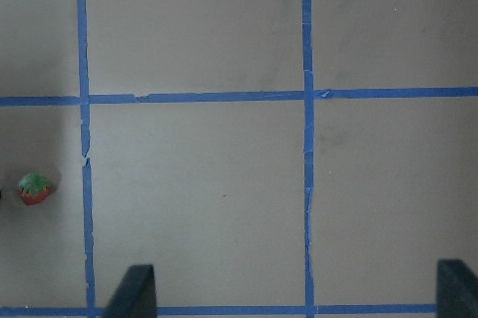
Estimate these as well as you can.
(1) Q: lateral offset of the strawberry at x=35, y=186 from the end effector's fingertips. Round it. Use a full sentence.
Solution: The TCP must translate sideways to align with the strawberry at x=35, y=186, by 10 inches left.
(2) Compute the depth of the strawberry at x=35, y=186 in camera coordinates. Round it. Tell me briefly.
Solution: The depth at the strawberry at x=35, y=186 is 19 inches.
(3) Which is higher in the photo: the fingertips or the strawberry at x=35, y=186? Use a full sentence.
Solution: The strawberry at x=35, y=186 is higher in the photo.
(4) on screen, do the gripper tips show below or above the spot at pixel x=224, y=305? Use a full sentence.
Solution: In the image, the gripper tips are above the spot at pixel x=224, y=305.
